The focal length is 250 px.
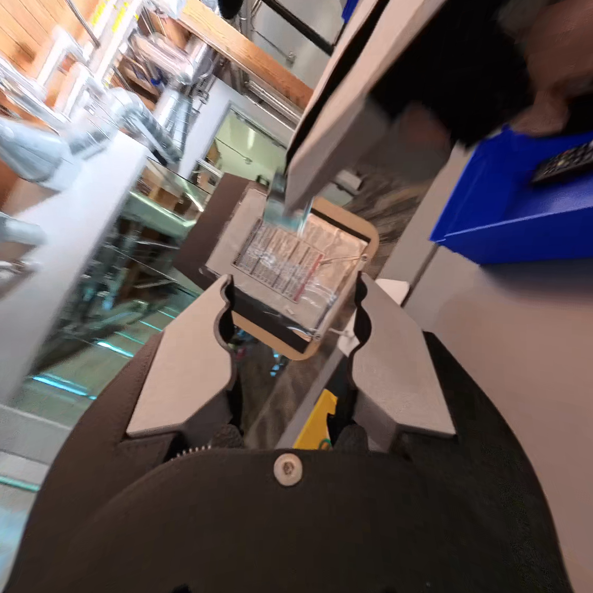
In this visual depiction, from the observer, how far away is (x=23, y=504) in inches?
86.25

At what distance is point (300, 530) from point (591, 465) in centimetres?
33.3

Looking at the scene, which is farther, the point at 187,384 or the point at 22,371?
the point at 22,371

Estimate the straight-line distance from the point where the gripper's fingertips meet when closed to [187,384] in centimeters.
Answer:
9.5

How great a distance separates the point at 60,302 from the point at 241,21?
12.459ft

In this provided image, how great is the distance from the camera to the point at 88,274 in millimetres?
3163

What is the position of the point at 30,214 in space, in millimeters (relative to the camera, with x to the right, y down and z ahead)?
(-2465, -763, 2308)

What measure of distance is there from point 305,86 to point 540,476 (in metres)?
3.359

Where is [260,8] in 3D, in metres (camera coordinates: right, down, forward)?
(-0.600, -4.847, 4.183)

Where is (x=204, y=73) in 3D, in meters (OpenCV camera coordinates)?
(-1.025, -2.497, 2.784)

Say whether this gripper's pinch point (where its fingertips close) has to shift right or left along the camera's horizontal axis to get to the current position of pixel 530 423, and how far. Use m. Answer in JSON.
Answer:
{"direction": "right", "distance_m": 0.254}

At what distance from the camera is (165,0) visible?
2.070 metres

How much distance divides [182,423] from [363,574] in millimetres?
47

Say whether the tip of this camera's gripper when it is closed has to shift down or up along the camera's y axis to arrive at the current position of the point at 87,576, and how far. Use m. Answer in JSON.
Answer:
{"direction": "down", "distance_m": 0.057}

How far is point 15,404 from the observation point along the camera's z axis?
259.3 cm

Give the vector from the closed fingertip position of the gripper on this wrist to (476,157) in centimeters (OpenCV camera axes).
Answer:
(30.8, -22.3, 27.3)

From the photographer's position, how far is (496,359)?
331 millimetres

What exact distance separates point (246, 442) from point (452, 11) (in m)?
3.570

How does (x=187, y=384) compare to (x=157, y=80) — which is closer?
(x=187, y=384)

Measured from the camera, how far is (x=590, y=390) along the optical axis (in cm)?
24.3

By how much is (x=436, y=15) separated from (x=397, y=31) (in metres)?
0.011

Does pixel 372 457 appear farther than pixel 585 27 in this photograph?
No

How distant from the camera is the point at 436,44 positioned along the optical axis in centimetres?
6.8

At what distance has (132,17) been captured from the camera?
2.066m

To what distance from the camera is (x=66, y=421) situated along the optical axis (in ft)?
8.993

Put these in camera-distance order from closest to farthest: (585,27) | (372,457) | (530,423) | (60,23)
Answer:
1. (372,457)
2. (585,27)
3. (530,423)
4. (60,23)

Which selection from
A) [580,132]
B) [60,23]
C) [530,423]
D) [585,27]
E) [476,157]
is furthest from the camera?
[60,23]
